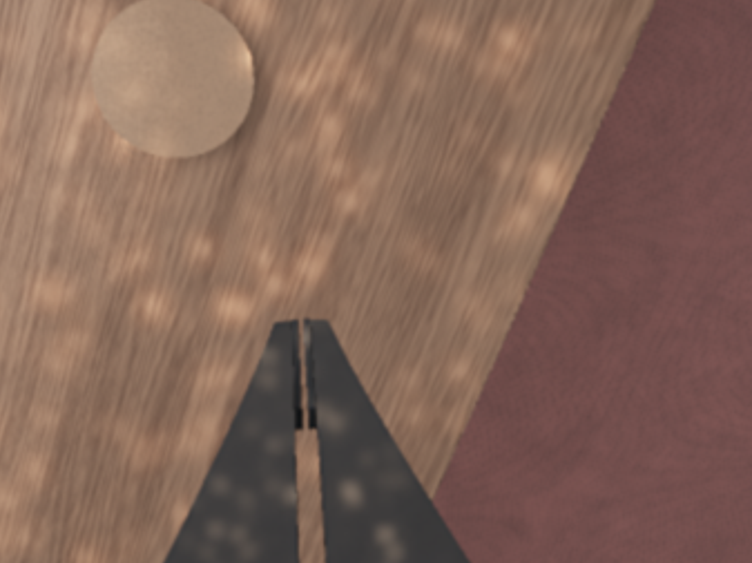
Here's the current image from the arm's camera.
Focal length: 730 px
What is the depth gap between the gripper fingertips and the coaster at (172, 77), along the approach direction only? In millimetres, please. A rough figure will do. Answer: Something like 286mm.
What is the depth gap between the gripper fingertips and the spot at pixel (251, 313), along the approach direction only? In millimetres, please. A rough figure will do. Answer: Something like 257mm.
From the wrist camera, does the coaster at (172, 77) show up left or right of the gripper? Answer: Left, no doubt.
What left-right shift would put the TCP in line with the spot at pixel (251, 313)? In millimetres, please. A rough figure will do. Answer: 25mm to the left, roughly.
